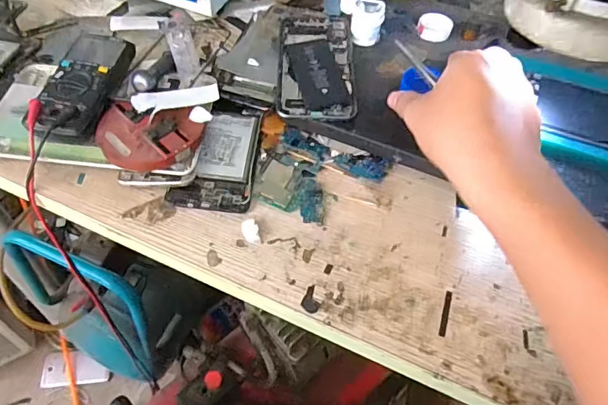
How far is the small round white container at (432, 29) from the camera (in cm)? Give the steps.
Opposite edges: (416, 27), (453, 27)
Physical size across the line of sight ≈ 4.0 cm
Apparent size = 453 - 416 = 37 px
Focal length ≈ 480 px
Distance from the camera = focal length * physical size / apparent size = 480 * 4.0 / 37 = 51.9 cm
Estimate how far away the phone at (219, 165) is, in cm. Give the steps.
Opposite edges: (221, 102), (201, 209)
Physical size across the line of sight ≈ 10.1 cm
Apparent size = sqrt((221 - 201)^2 + (209 - 102)^2) = 109 px
Distance from the camera = focal length * physical size / apparent size = 480 * 10.1 / 109 = 44.5 cm
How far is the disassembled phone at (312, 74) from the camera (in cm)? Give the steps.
Opposite edges: (319, 15), (319, 121)
Physical size across the line of sight ≈ 10.8 cm
Apparent size = 121 - 15 = 106 px
Distance from the camera = focal length * physical size / apparent size = 480 * 10.8 / 106 = 48.9 cm
